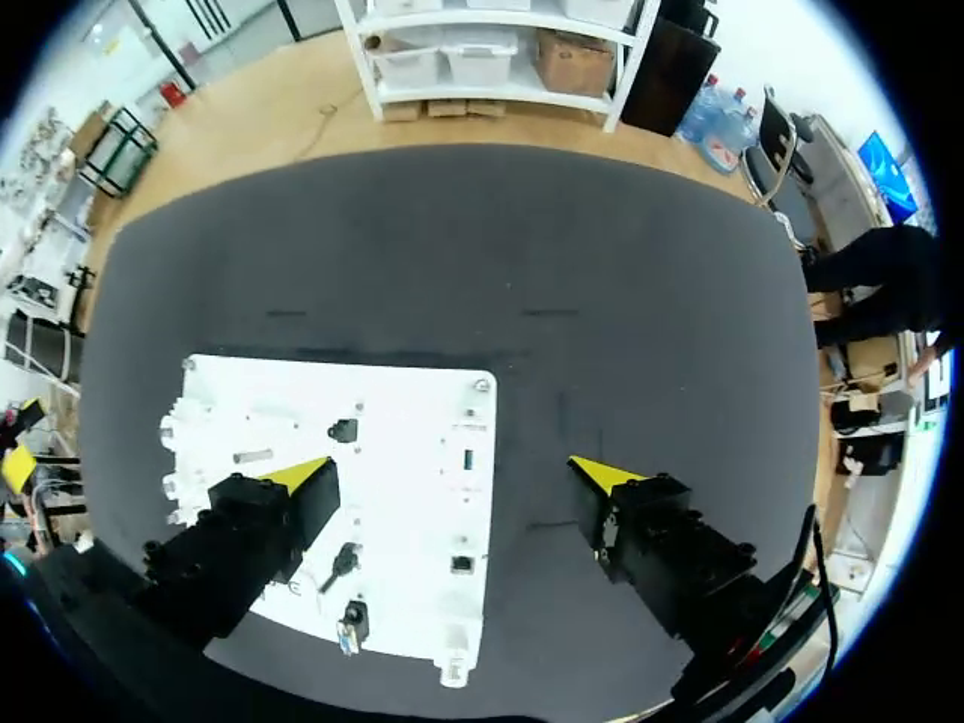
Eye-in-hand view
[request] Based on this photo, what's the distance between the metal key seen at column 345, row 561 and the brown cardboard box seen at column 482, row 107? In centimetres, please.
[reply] 145.3
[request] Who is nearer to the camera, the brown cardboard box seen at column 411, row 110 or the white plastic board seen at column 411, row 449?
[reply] white plastic board
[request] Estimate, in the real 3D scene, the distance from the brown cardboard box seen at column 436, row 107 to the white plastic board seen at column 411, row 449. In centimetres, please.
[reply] 140.1
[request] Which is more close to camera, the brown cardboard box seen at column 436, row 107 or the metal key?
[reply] metal key
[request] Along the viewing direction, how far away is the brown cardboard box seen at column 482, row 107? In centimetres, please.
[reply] 103.4
